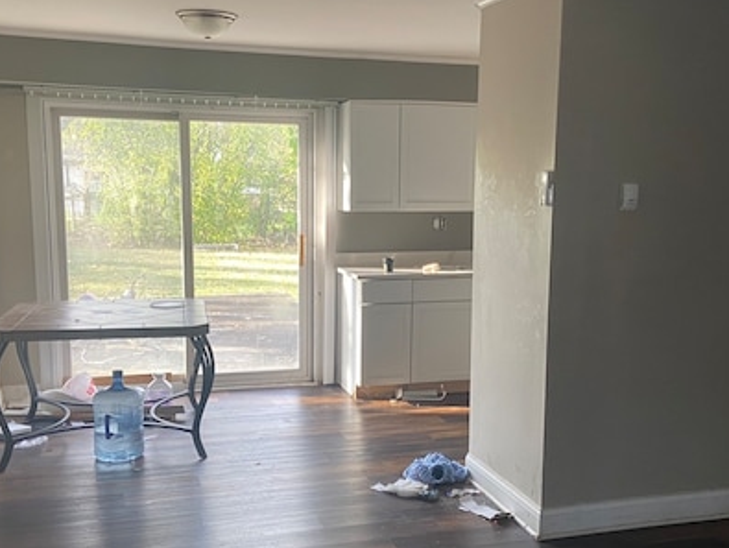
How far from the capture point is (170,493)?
389cm

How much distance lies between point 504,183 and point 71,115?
122 inches

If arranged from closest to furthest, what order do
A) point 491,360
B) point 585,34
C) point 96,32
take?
point 585,34 < point 491,360 < point 96,32

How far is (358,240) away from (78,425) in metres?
2.32

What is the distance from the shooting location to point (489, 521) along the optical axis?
356 centimetres

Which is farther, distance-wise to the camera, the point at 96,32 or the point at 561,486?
the point at 96,32

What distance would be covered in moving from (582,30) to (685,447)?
5.76 ft

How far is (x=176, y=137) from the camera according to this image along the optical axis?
5.66 metres

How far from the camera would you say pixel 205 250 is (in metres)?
5.78

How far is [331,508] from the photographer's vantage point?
370 cm

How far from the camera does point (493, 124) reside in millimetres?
3732

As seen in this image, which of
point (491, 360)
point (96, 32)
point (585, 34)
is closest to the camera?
point (585, 34)

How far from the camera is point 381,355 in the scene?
222 inches

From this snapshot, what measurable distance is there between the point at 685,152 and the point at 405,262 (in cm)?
299

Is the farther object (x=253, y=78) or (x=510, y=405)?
(x=253, y=78)

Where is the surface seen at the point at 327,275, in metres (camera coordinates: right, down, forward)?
(-0.26, 0.02, 5.99)

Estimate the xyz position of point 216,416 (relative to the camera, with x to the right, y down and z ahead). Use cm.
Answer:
(-90, 87, 519)

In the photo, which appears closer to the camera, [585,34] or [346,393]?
[585,34]

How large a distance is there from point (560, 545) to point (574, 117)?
1.69 m

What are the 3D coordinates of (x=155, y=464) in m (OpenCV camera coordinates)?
(-1.06, 0.97, 4.30)

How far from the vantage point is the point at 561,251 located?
10.7ft

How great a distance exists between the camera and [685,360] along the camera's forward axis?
3.45 metres

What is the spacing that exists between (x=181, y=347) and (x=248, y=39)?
205 cm
